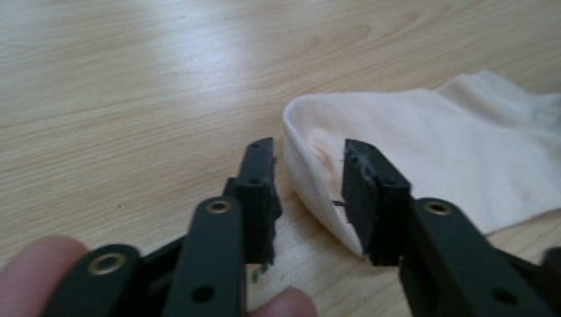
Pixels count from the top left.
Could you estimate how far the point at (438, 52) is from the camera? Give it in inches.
7.7 inches.
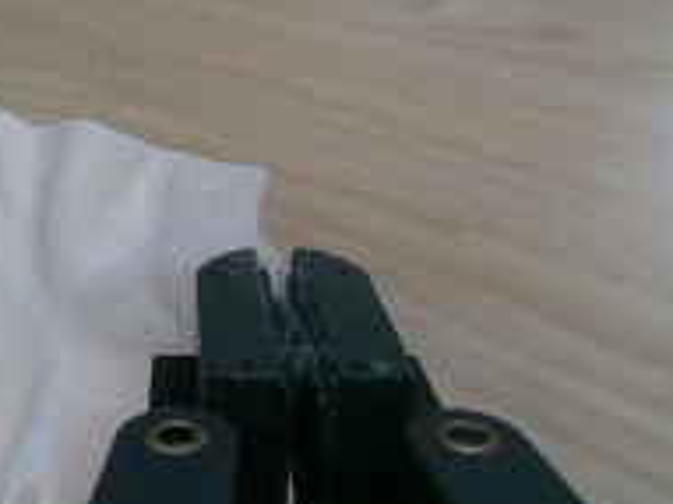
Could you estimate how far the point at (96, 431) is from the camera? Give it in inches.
5.0 inches.
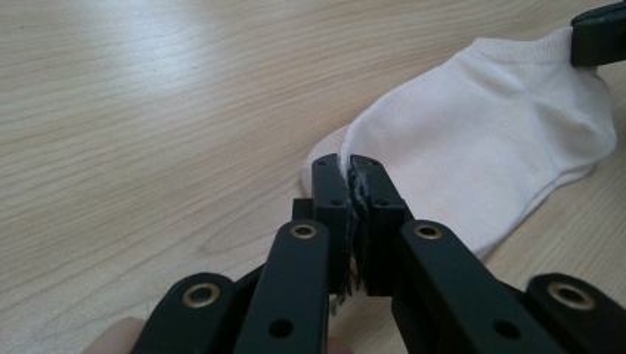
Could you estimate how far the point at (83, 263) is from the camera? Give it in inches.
4.1 inches.
